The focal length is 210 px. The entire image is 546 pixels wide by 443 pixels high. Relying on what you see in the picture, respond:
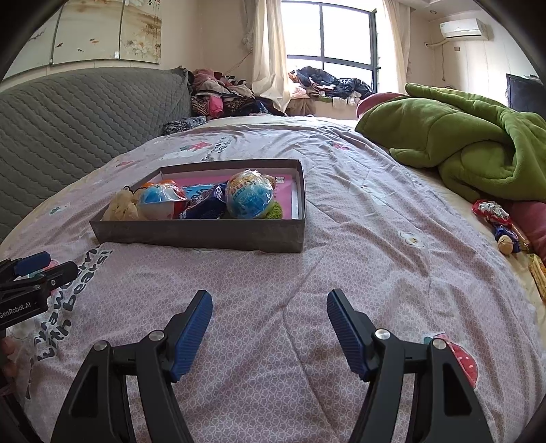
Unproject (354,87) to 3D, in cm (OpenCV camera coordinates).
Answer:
(113.1, -205.2, 213.5)

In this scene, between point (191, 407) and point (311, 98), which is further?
point (311, 98)

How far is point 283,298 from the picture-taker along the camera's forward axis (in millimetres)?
158

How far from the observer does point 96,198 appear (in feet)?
1.165

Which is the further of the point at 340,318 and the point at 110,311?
the point at 110,311

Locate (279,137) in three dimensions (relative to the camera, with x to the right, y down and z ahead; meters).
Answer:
(0.028, -0.327, 0.625)

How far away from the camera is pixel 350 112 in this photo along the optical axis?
7.596ft

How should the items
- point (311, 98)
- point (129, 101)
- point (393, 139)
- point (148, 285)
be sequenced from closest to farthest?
point (148, 285) < point (393, 139) < point (129, 101) < point (311, 98)

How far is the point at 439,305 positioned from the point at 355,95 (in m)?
3.012

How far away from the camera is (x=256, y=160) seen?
14.94 inches

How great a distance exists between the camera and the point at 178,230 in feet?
0.680

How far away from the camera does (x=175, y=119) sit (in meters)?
1.301

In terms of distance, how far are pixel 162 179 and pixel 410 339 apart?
0.490m

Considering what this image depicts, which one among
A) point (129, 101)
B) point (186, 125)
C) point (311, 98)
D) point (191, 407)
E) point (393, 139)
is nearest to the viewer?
point (191, 407)

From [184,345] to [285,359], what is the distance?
0.073 m

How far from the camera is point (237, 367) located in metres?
0.115

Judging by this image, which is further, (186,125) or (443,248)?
(186,125)

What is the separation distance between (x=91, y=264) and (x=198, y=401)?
0.212 metres

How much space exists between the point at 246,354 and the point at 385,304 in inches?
4.32

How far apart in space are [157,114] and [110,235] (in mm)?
1305

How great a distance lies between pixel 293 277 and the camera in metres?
0.176

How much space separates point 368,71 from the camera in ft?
7.616

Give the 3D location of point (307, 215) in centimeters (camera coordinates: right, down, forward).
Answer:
(4.5, -2.8, 25.7)
